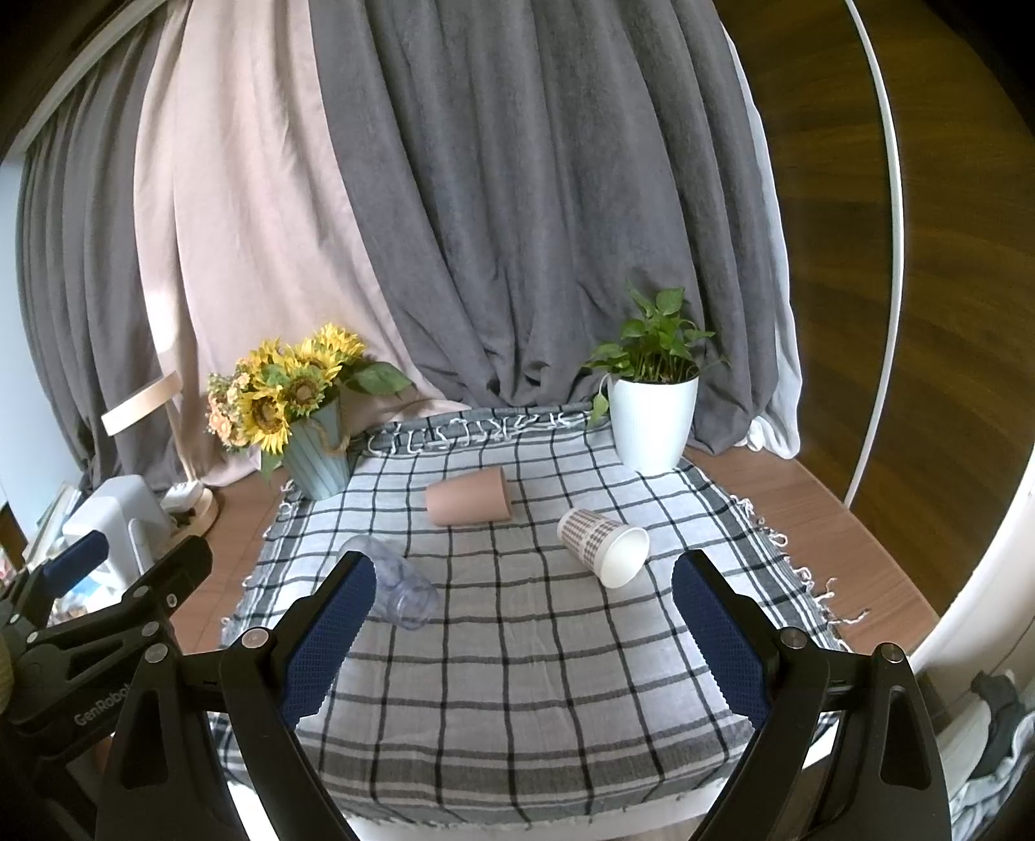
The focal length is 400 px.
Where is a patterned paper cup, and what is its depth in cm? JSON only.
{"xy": [603, 545], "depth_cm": 40.1}
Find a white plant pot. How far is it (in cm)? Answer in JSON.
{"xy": [654, 421], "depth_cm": 55.2}
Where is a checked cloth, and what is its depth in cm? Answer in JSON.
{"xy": [518, 673], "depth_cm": 33.8}
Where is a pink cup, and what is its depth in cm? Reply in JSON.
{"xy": [468, 497], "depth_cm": 51.5}
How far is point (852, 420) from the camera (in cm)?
44.3
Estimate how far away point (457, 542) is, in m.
0.513
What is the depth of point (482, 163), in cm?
52.1
